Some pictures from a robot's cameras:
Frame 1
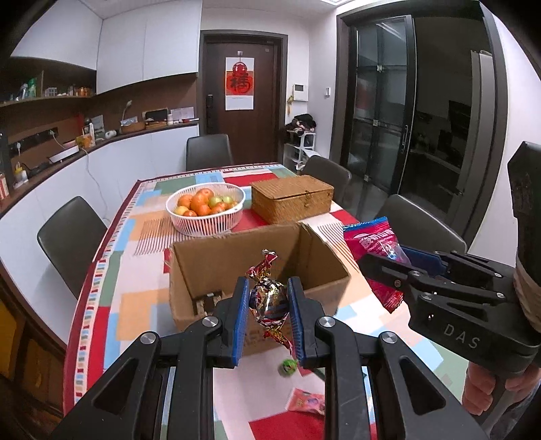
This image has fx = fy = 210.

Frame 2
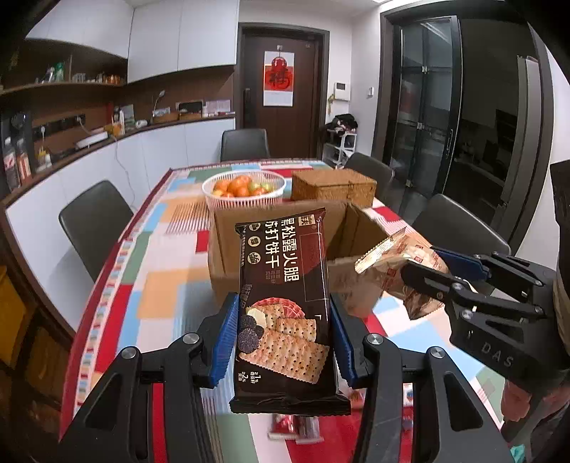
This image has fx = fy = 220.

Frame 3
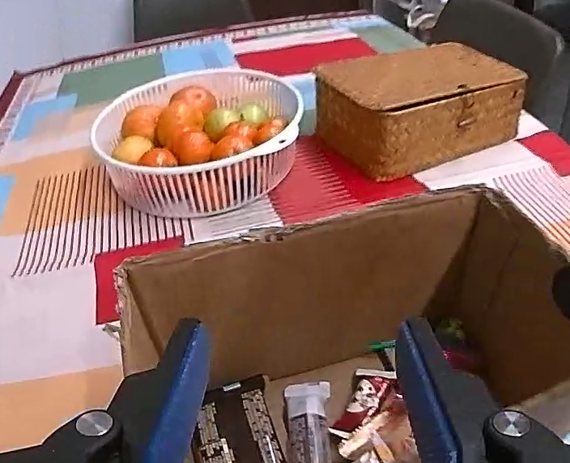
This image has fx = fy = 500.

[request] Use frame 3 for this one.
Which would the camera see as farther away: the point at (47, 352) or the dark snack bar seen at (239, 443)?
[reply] the point at (47, 352)
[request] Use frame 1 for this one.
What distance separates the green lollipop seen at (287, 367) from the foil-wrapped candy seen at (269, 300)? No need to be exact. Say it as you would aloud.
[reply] twenty-three centimetres
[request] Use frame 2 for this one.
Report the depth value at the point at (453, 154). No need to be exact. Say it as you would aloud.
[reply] one hundred six centimetres
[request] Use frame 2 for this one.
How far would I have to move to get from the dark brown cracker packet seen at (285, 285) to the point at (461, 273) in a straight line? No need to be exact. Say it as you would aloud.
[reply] fourteen centimetres
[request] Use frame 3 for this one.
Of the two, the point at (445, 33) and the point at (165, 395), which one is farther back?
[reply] the point at (445, 33)
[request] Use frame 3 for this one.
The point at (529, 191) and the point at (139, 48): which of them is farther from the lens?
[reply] the point at (139, 48)
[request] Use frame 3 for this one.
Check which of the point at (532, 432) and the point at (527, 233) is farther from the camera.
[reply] the point at (527, 233)
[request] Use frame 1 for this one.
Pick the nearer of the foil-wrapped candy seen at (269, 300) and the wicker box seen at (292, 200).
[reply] the foil-wrapped candy
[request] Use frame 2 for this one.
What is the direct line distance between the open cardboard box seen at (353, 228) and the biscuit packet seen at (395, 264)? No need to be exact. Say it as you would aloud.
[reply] twenty-three centimetres
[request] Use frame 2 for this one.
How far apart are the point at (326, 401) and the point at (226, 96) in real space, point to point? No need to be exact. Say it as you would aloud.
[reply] two hundred thirty-three centimetres
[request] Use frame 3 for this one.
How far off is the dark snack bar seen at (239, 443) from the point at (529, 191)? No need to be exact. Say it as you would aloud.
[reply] forty-three centimetres
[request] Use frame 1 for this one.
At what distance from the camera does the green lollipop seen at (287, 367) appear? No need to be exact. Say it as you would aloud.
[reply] twenty-seven centimetres
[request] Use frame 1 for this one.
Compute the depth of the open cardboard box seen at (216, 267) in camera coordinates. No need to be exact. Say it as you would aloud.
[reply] thirty-six centimetres
